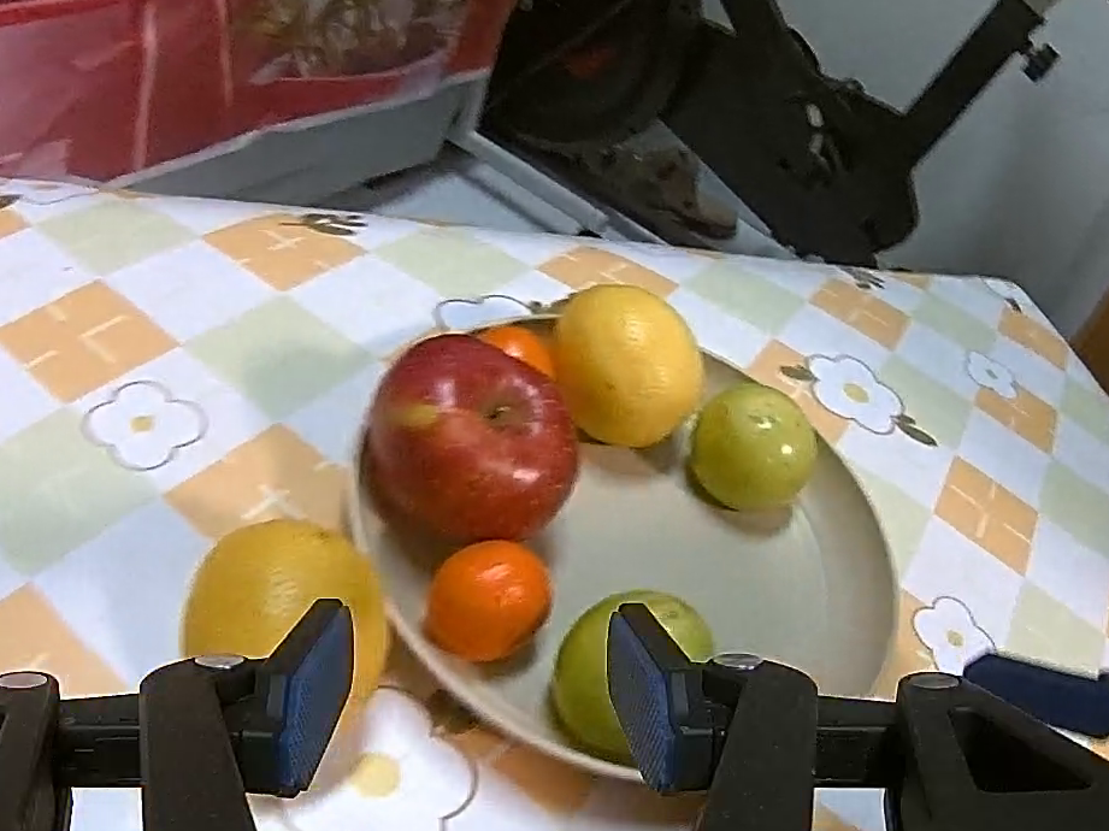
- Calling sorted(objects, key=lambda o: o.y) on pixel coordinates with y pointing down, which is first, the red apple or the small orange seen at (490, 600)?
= the red apple
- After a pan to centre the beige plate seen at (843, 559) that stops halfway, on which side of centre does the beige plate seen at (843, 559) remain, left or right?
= right
